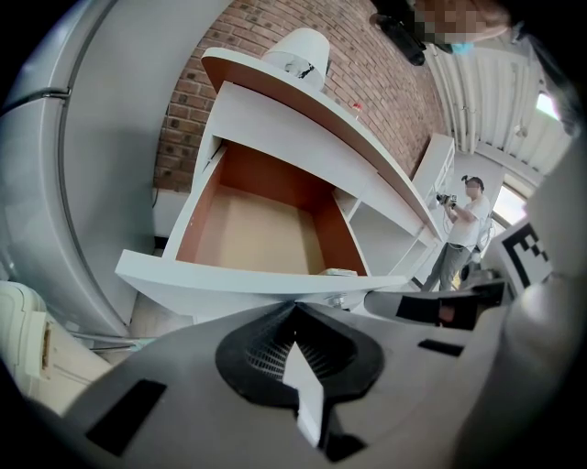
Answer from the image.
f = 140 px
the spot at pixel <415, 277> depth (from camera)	1.911 meters
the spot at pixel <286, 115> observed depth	0.164 meters
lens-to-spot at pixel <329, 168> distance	0.230 meters
